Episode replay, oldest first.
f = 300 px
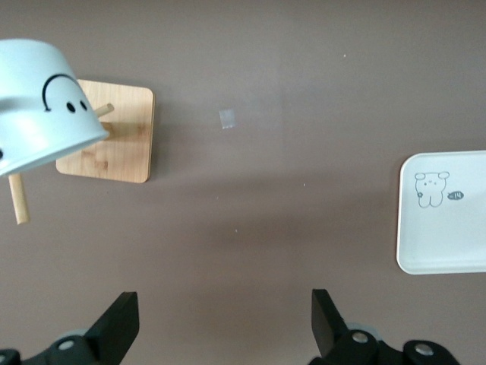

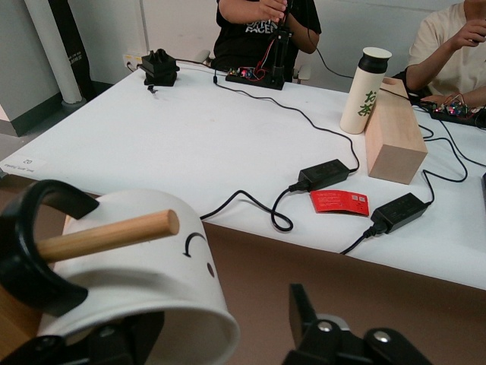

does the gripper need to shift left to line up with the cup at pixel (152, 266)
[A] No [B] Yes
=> [B]
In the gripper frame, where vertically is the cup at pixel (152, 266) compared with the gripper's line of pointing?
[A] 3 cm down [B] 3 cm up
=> [B]
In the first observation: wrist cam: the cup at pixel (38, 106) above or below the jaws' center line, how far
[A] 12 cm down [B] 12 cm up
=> [B]
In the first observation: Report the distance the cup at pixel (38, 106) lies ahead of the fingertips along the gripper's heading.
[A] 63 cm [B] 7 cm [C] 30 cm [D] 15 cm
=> [B]
